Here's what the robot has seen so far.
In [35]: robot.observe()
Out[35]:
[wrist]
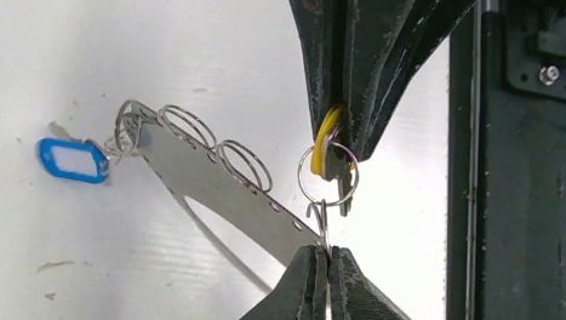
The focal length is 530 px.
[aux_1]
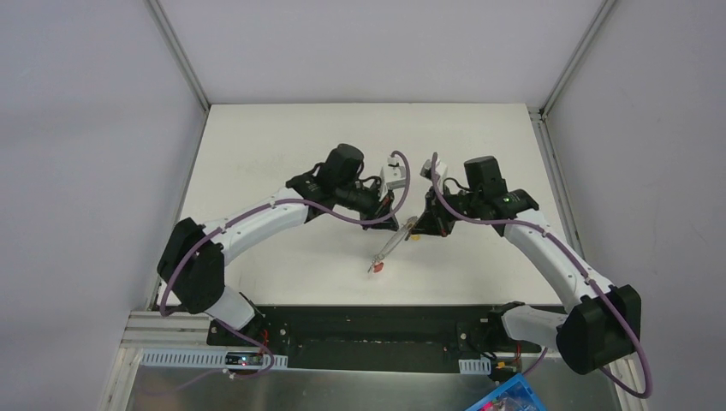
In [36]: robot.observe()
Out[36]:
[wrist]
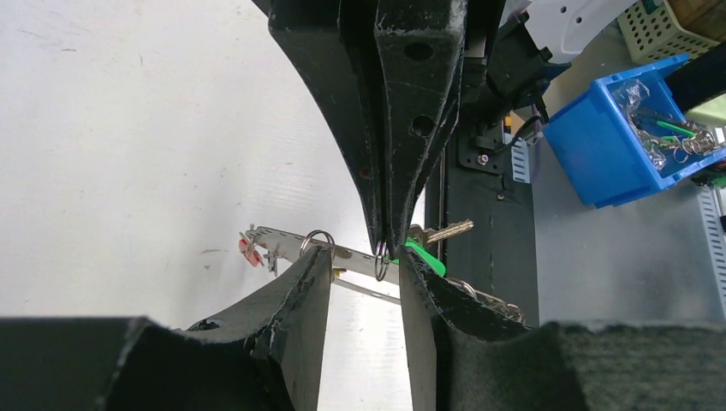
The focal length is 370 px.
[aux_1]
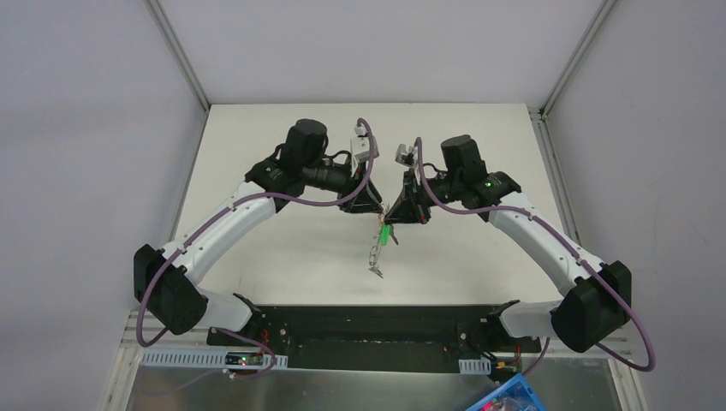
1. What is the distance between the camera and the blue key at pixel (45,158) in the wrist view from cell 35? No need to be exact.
The depth is 0.30 m.
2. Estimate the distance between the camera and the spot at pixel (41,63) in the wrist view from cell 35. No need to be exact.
About 0.32 m.
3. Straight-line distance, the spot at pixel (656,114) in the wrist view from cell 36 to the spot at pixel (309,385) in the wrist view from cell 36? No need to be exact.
0.69 m
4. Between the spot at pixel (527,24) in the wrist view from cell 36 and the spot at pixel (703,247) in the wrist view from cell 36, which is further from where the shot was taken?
The spot at pixel (703,247) in the wrist view from cell 36, I'd say.
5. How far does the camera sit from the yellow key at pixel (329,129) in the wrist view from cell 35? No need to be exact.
Approximately 0.15 m.
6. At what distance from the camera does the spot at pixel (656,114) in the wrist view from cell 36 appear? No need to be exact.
Approximately 0.57 m.
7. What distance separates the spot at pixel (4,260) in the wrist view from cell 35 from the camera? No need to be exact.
About 0.29 m.
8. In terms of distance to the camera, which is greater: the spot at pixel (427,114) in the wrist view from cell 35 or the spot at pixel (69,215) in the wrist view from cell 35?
The spot at pixel (427,114) in the wrist view from cell 35 is the more distant one.
